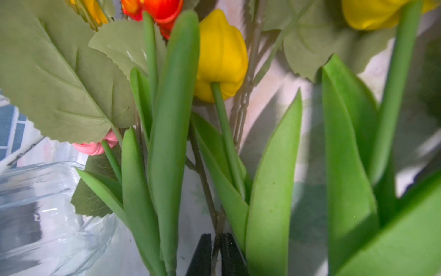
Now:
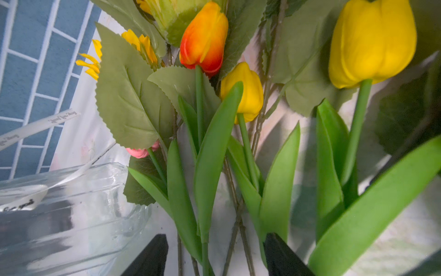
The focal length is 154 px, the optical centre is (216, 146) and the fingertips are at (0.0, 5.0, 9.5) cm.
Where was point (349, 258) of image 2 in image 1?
out of view
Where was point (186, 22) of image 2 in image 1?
out of view
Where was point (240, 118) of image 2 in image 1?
[215, 91]
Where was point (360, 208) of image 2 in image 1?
[410, 227]
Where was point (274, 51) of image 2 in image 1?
out of view
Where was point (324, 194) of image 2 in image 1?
[342, 199]
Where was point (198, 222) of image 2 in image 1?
[161, 242]
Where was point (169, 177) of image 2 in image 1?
[124, 179]
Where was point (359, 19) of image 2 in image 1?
out of view
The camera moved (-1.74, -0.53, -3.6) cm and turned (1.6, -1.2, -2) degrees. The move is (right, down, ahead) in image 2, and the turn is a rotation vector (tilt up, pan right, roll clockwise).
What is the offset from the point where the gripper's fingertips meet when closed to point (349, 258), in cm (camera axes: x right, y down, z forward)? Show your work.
Match in image 1: out of view, so can't triangulate
Estimated depth ≈ 8.6 cm
Right of the camera ≈ 7.5 cm
Down from the camera ≈ 5.9 cm
From the fingertips = (right, down, depth) − fingertips = (7.5, 5.9, 8.6) − (0.0, 5.0, 9.5) = (7.5, 0.9, -0.9) cm
Between the fingers? no
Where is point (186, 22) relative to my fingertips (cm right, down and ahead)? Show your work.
Match in image 1: out of view, so can't triangulate
Estimated depth ≈ 11.2 cm
Right of the camera ≈ -2.1 cm
Down from the camera ≈ -8.4 cm
From the fingertips = (right, down, depth) − fingertips = (-2.1, -8.4, 11.2) − (0.0, 5.0, 9.5) = (-2.1, -13.4, 1.7) cm
Between the fingers? no
